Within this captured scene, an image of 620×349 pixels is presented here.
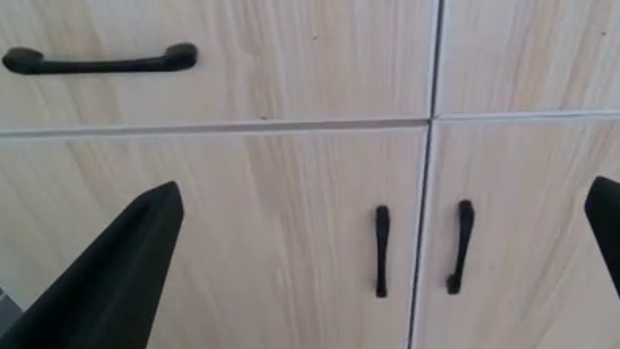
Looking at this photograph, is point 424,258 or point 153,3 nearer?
point 153,3

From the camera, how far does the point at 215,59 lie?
380 millimetres

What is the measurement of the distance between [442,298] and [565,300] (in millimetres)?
163

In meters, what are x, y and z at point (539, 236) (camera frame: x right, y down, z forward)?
(0.246, 0.067, 0.539)

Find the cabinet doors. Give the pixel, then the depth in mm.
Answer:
(319,282), 609 mm

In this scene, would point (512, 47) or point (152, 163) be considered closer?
point (512, 47)

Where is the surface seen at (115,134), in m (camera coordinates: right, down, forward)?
(-0.157, -0.031, 0.441)

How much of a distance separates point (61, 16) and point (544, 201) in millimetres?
431

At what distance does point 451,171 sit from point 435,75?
4.27 inches

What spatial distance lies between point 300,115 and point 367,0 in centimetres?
10.8

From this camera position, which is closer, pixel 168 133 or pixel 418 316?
pixel 168 133

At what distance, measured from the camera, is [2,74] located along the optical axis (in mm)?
399

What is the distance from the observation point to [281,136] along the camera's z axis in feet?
1.42

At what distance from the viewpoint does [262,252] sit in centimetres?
56.3

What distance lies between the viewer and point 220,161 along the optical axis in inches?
18.07

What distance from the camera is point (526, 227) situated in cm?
52.5

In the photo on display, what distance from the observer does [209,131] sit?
433 millimetres

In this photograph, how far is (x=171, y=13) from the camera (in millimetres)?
356
